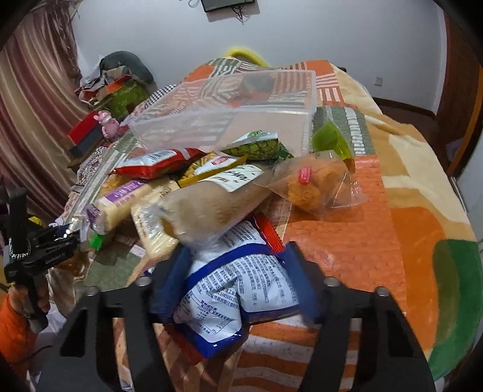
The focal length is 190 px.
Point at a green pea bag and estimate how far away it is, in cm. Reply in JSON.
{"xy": [257, 148], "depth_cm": 16.1}
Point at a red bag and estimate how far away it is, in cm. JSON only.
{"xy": [157, 162], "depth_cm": 17.6}
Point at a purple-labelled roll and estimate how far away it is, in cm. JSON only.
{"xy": [120, 200], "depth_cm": 15.5}
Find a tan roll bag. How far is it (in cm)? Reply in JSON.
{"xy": [211, 202], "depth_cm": 10.9}
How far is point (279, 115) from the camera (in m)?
0.156
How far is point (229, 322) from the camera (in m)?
0.076
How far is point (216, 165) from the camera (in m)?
0.168
